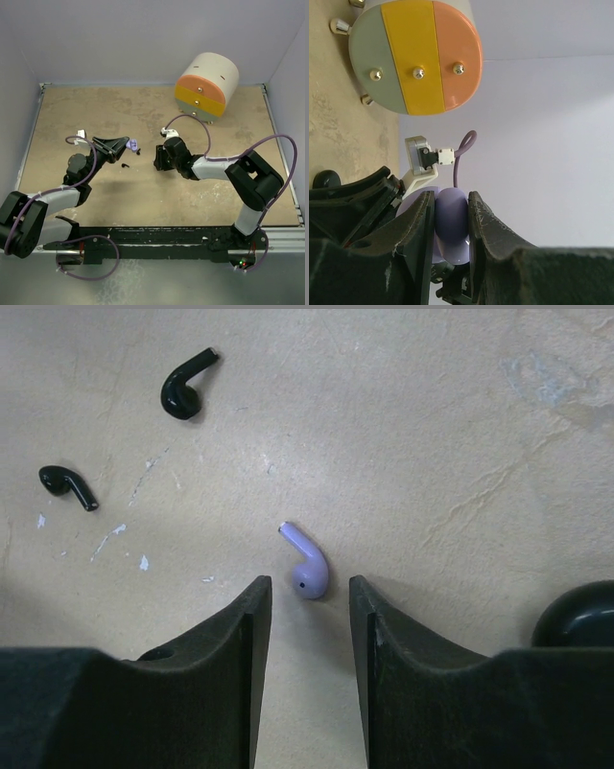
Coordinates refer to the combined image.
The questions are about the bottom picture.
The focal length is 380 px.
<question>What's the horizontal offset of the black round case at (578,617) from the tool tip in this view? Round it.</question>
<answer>8 cm to the right, roughly.</answer>
